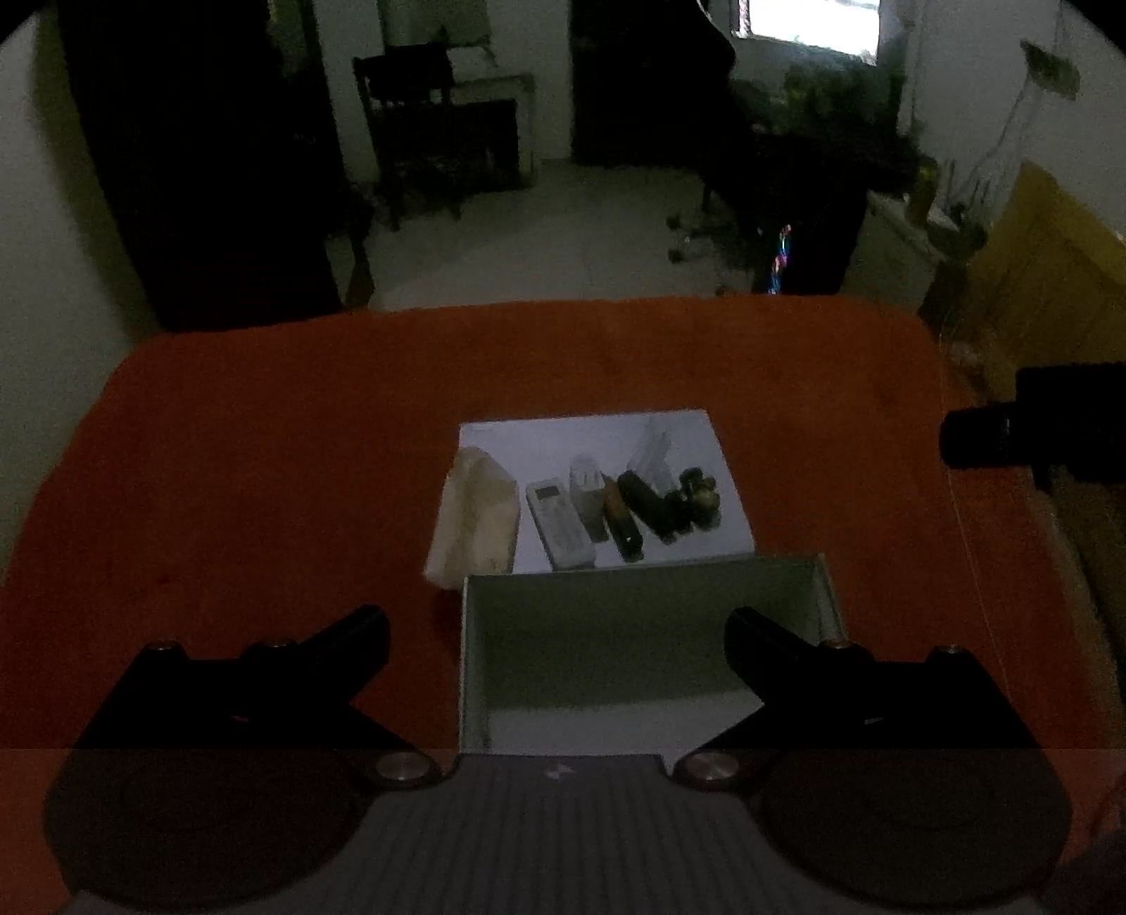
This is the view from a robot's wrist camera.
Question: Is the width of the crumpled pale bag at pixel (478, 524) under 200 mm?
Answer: yes

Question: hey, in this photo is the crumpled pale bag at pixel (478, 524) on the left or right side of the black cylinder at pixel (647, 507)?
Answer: left

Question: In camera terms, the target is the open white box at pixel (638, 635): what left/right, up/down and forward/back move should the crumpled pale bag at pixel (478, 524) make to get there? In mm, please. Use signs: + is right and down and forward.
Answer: 169, 118, -12

